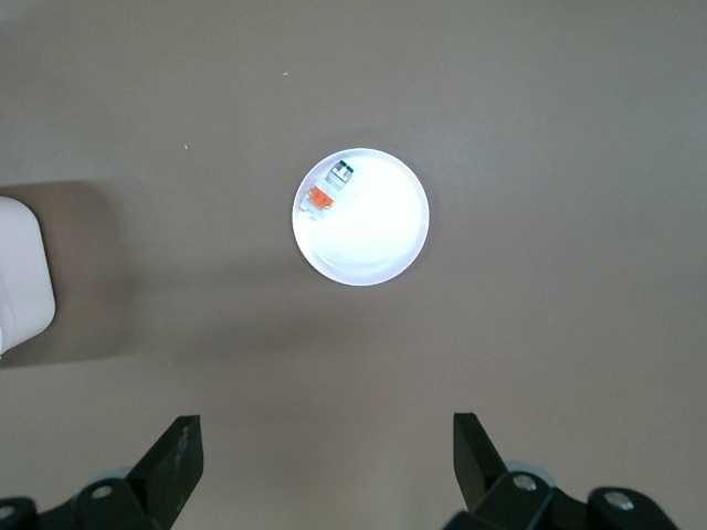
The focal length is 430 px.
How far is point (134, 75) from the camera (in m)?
0.566
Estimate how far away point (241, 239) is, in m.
0.598
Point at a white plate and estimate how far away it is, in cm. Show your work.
Location: (369, 237)
Endpoints: (360, 148), (360, 285)
Span in pixels = 285 - 148 = 137 px
Actual span ≈ 18.5 cm
Depth = focal length * actual span / span in pixels = 430 * 18.5 / 137 = 58.1 cm
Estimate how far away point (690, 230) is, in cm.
59.4
